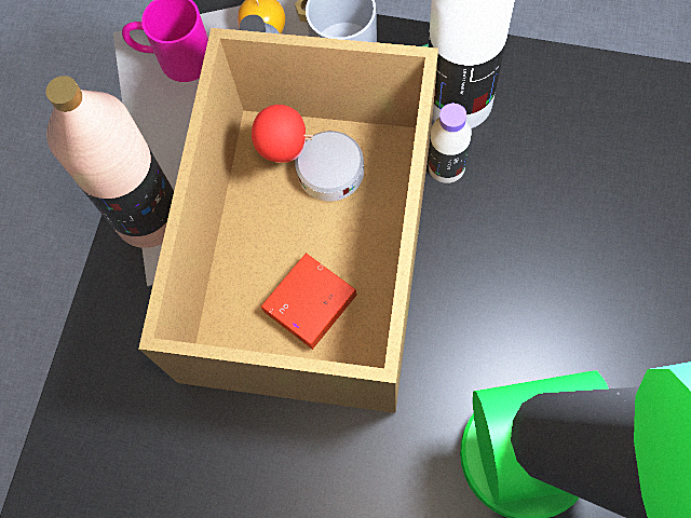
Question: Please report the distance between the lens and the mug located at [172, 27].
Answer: about 1.178 metres

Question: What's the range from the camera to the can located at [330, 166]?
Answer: about 1.086 metres

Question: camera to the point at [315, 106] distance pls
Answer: about 1.121 metres

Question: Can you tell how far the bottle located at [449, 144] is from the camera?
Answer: about 1.022 metres

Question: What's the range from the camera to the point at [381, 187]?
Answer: about 1.112 metres

